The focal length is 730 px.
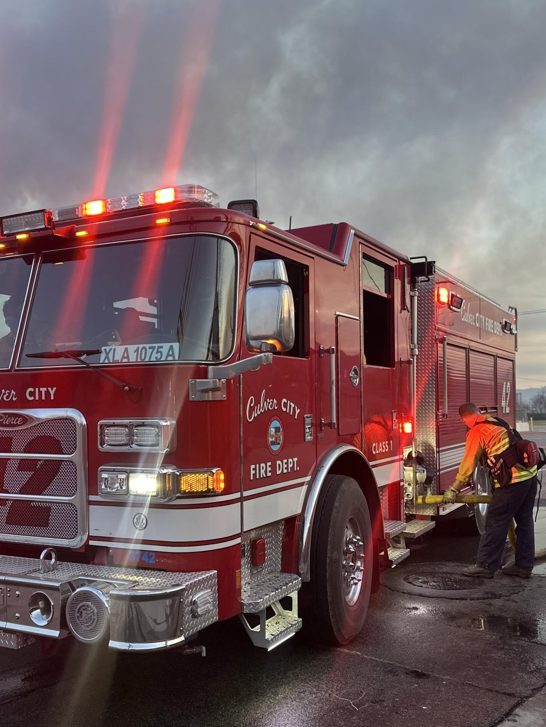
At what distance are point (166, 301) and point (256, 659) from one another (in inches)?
93.9

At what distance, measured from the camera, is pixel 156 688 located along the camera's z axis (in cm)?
409

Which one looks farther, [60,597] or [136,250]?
[136,250]

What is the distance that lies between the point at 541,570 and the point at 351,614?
3086 mm

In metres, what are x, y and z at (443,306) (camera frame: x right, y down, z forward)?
(1.61, -0.53, 7.05)

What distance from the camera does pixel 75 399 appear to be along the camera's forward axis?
12.1ft

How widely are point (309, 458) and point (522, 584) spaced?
3.14 m

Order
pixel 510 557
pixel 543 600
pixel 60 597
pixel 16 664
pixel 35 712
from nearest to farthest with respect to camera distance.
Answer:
1. pixel 60 597
2. pixel 35 712
3. pixel 16 664
4. pixel 543 600
5. pixel 510 557

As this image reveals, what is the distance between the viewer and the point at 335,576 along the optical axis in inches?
178

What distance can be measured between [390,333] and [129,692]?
137 inches

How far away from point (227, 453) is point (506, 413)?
271 inches

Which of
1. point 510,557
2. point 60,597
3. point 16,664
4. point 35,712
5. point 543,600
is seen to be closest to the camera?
point 60,597

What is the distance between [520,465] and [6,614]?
187 inches

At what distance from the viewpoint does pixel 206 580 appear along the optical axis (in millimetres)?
3380

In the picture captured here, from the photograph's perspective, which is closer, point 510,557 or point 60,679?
point 60,679

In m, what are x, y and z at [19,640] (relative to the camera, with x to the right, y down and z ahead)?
(-1.19, 1.30, 3.36)

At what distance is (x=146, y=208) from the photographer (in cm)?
400

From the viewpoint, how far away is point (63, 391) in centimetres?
374

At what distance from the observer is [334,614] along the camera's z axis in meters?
4.53

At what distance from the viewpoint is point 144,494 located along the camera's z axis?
11.3ft

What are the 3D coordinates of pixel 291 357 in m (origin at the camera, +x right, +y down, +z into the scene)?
(0.11, -0.04, 4.36)

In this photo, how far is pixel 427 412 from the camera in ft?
22.6
